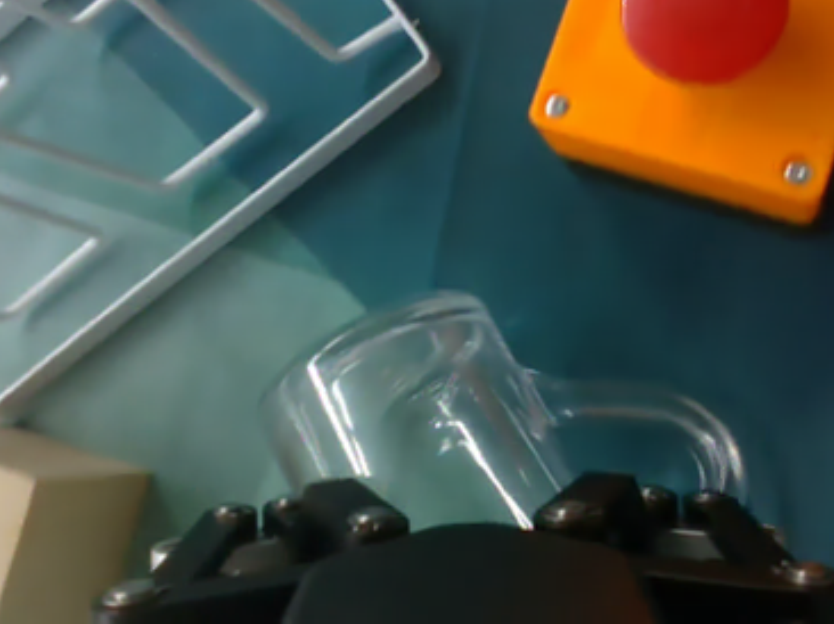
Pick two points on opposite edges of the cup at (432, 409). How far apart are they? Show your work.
Actual size ~ 13.7 cm
Edge pixels: (263, 409), (705, 409)
Size in the image = 705 - 263 = 442 px
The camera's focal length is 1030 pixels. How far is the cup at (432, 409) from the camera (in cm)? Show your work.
Depth = focal length * actual size / size in the image = 1030 * 13.7 / 442 = 31.9 cm
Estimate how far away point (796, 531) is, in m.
0.295
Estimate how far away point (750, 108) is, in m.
0.259
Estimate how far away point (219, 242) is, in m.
0.356
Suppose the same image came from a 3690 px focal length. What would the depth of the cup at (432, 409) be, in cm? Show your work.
Depth = focal length * actual size / size in the image = 3690 * 13.7 / 442 = 114.4 cm
